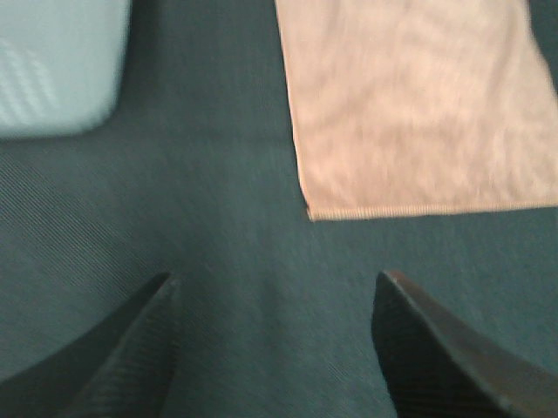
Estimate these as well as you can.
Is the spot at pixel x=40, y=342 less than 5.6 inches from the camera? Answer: no
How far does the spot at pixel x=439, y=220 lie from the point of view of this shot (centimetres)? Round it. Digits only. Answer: 40
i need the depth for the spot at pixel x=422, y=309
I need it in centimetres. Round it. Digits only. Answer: 9
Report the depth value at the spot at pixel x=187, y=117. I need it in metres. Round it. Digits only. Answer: 0.36
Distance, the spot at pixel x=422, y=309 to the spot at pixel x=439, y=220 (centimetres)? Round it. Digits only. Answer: 32
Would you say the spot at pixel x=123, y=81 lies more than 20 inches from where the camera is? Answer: no
